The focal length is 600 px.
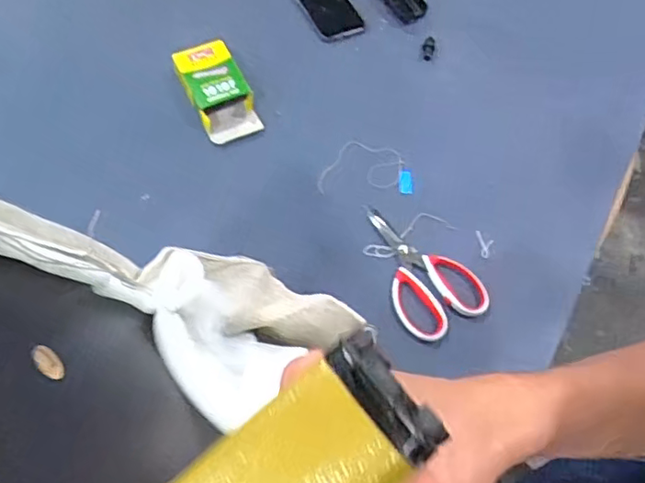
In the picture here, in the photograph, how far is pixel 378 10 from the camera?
96.5 centimetres

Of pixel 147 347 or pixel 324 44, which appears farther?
pixel 324 44

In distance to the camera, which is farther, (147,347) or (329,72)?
(329,72)

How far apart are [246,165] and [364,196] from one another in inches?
6.37

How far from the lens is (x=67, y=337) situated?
0.45 meters

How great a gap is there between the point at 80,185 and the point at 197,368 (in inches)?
16.19

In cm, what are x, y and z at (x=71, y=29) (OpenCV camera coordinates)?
(-38.3, -32.3, 91.6)

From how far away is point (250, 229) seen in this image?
79.3 centimetres

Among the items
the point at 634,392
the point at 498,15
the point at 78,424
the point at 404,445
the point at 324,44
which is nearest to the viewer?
the point at 404,445

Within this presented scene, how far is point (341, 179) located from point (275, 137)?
0.370 ft

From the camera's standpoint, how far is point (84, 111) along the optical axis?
836 millimetres

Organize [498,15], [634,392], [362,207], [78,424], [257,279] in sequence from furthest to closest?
[498,15] > [362,207] > [257,279] > [78,424] > [634,392]

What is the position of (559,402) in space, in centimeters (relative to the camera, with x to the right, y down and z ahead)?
(10.5, 7.1, 26.6)

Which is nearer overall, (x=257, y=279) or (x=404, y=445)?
(x=404, y=445)

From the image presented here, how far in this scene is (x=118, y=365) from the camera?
469 mm

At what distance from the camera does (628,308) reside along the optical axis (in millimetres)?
1553

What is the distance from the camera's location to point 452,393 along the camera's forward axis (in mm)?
256

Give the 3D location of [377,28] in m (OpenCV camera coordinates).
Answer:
(0.085, -0.332, 0.939)

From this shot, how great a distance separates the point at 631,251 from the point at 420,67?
1.06 meters

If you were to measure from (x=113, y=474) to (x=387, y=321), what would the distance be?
34.4 cm

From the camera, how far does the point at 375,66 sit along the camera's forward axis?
0.94 meters

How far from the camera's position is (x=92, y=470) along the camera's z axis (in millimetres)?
460

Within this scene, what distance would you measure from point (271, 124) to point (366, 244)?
0.23 m
